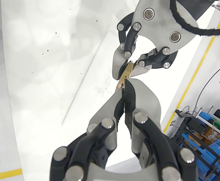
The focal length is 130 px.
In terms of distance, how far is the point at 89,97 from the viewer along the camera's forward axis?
0.38 metres

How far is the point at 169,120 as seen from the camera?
2.36 metres

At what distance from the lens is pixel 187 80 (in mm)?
1974

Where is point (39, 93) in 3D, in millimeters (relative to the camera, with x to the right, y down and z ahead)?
(-169, 6, 324)

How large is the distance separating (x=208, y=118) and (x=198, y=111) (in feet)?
0.83

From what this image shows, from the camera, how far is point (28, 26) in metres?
0.25

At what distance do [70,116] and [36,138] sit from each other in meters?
0.12

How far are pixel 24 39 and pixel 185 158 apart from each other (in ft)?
1.02

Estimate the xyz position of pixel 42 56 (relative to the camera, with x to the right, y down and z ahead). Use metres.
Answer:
(-0.144, -0.073, 0.285)

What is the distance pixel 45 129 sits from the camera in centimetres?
38.2

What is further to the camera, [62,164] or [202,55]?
[202,55]

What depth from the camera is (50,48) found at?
28.2 centimetres

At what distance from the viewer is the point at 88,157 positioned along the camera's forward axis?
0.07 meters

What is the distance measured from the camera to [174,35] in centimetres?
14.4

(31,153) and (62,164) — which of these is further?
(31,153)

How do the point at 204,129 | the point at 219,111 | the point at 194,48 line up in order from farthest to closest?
the point at 219,111
the point at 204,129
the point at 194,48

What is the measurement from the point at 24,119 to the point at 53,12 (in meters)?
0.27
